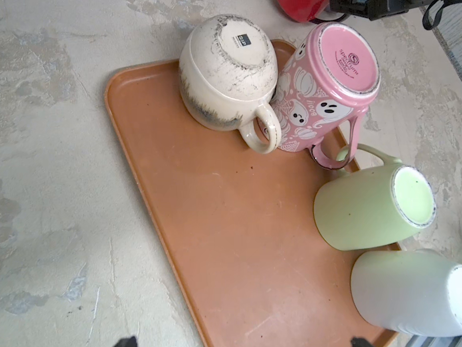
Prompt: If the white mug at <229, 64> tows the pink patterned mug at <327, 88> behind it, which way is the pair heading in the image, left or right?
Response: left

Prompt: Of right or left, which half of the picture lacks the green mug at <375, 206>?
Response: left

Prompt: From this camera angle, which side of the pink patterned mug at <327, 88> should you avoid searching to find the white mug at <229, 64>: right or left?
Response: right

